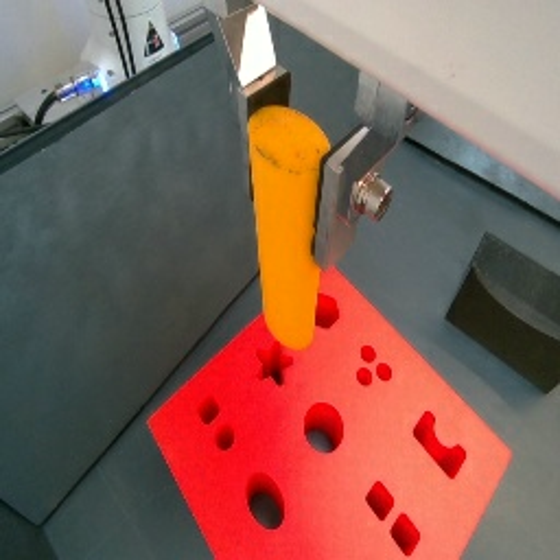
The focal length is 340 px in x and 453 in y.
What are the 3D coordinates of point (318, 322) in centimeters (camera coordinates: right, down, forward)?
(5.3, 3.5, 40.4)

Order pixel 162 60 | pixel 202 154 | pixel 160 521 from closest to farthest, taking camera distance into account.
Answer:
pixel 160 521 → pixel 202 154 → pixel 162 60

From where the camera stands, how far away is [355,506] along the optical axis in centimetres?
27.4

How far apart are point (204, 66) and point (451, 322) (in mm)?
377

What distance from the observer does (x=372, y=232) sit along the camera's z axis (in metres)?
0.490

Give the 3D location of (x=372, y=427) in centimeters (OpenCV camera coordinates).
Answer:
(8.9, 9.7, 30.5)

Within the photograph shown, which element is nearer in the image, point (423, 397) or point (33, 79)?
point (423, 397)

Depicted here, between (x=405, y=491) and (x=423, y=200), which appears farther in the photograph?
(x=423, y=200)

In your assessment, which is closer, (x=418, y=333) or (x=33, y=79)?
(x=418, y=333)

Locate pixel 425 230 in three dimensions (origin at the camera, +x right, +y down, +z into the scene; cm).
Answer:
(21.9, -5.6, 49.3)

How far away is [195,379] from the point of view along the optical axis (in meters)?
0.326

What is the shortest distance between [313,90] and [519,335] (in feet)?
1.159

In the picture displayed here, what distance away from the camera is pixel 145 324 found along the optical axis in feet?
1.186

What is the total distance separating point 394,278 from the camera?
1.477 feet

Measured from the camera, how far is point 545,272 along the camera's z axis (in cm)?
41.4

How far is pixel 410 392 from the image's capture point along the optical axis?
321 mm

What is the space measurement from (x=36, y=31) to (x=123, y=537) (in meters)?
0.712

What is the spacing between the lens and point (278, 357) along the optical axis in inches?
14.05

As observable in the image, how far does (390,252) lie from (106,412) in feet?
1.234

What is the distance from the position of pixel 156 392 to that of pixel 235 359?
0.102m

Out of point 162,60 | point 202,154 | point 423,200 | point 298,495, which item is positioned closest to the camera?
point 298,495

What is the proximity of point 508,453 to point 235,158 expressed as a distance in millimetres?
364

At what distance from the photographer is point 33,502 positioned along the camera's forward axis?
0.302 m
